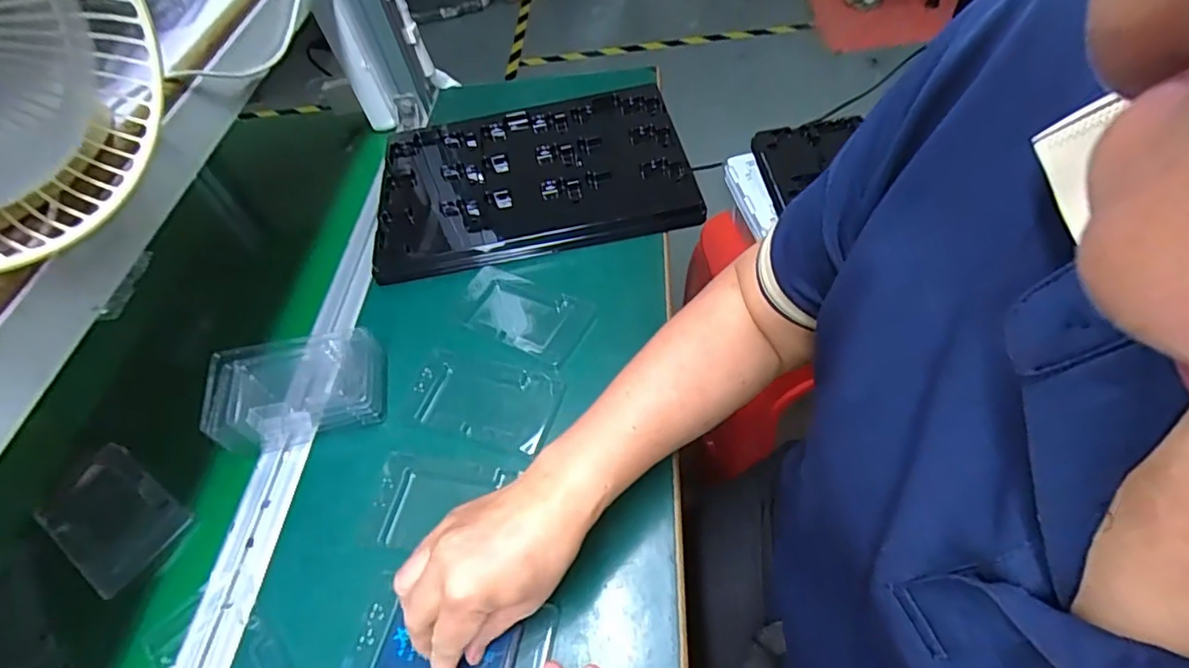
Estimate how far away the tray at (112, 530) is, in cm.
45.7
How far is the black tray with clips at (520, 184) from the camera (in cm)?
63.7
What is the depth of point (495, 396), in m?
0.48
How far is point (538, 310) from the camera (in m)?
0.53
